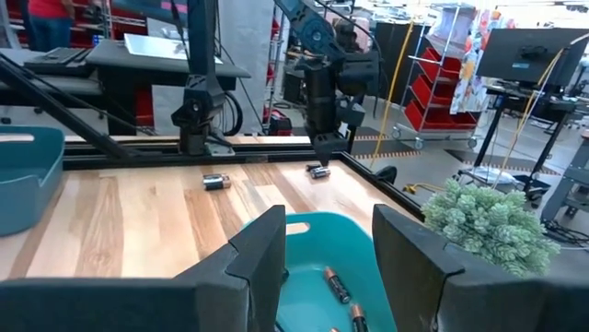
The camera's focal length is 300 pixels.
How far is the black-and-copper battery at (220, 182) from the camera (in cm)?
54.4
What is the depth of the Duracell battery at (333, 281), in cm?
36.8
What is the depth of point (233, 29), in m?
2.091
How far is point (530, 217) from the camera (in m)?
0.350
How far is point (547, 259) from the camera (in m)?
0.334
